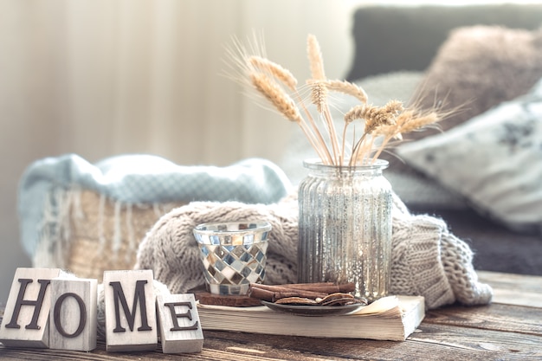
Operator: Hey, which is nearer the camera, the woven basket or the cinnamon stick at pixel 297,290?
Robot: The cinnamon stick.
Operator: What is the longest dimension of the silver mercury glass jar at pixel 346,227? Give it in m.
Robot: 0.134 meters.
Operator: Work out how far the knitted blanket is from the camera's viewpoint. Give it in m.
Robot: 1.186 meters.
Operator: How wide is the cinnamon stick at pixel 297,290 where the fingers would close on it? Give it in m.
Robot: 0.013 meters.
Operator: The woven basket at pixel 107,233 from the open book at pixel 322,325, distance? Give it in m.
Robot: 0.562 meters.
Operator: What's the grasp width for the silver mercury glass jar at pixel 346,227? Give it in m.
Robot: 0.092 meters.
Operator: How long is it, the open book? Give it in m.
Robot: 0.218 meters.
